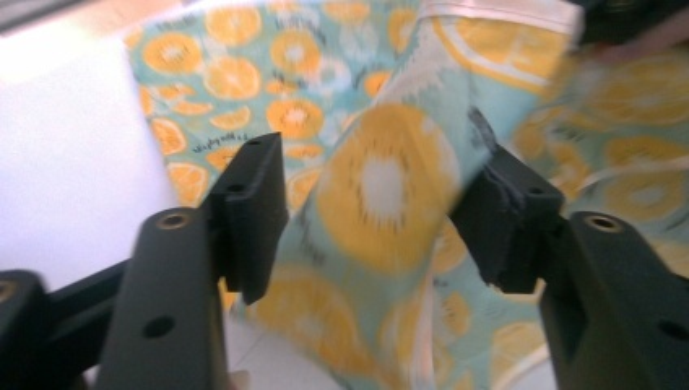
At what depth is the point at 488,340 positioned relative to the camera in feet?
0.672

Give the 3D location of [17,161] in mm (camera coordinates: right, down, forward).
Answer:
(-237, -24, 253)

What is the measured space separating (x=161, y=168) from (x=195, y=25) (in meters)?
0.144

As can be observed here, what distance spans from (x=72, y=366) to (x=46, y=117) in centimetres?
29.7

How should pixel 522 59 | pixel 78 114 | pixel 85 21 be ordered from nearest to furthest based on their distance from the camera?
1. pixel 522 59
2. pixel 78 114
3. pixel 85 21

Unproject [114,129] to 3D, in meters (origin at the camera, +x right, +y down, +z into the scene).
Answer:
(-0.182, -0.052, 0.277)

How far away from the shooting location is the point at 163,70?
0.969 feet

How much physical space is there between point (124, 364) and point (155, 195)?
230mm

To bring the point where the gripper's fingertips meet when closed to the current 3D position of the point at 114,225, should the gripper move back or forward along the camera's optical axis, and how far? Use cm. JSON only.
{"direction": "forward", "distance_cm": 12.6}

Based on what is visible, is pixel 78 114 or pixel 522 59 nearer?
pixel 522 59

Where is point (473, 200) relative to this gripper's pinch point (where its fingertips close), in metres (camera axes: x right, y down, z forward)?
(0.029, 0.006, -0.014)

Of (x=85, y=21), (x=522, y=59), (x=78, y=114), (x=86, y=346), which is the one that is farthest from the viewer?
(x=85, y=21)

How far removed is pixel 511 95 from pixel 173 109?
10.23 inches

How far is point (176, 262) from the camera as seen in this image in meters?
0.063

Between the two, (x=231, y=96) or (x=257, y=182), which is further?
(x=231, y=96)

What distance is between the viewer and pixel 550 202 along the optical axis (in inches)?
2.99

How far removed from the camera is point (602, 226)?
0.073m

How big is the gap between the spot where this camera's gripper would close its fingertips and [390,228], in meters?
0.020

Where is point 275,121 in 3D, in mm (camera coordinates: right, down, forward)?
(-56, -60, 286)

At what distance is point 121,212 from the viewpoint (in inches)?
9.43

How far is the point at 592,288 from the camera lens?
0.198ft

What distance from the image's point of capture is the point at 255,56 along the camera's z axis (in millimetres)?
317

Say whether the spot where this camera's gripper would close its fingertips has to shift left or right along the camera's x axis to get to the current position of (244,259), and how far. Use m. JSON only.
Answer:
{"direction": "left", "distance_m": 0.027}

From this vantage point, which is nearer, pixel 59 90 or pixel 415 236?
pixel 415 236

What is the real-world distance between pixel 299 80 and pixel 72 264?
8.56 inches

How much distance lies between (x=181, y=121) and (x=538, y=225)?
264 millimetres

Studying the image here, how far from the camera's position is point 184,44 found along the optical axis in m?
0.307
